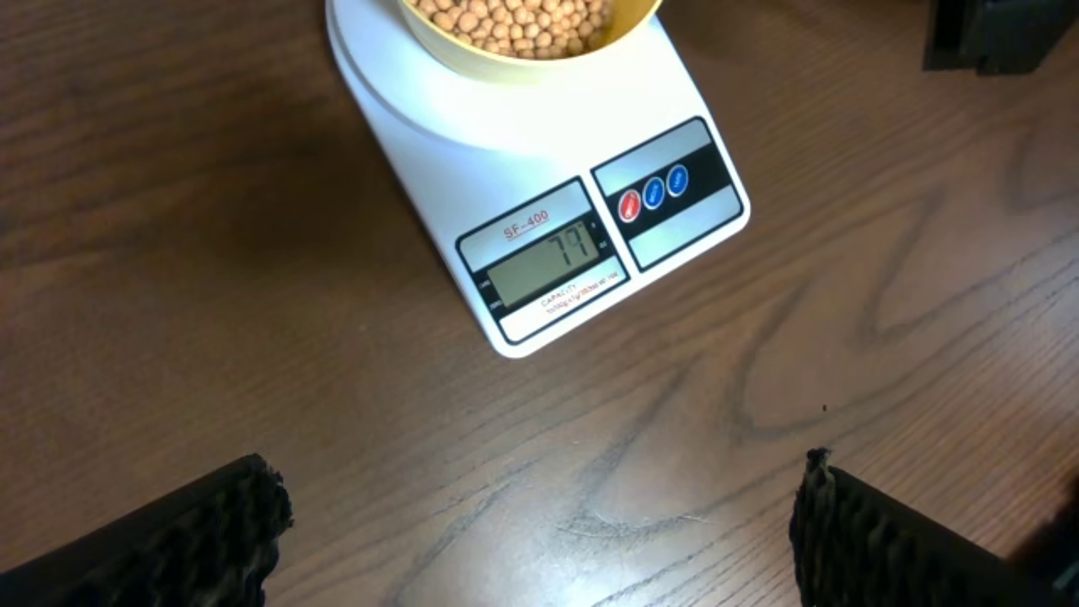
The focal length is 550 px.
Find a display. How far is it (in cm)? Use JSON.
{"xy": [563, 252], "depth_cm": 25.5}
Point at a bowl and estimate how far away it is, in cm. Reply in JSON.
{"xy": [496, 68], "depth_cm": 19.5}
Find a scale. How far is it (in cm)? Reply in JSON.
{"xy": [570, 182], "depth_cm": 25.5}
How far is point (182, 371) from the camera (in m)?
0.23
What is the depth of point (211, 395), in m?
0.24
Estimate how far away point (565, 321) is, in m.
0.26
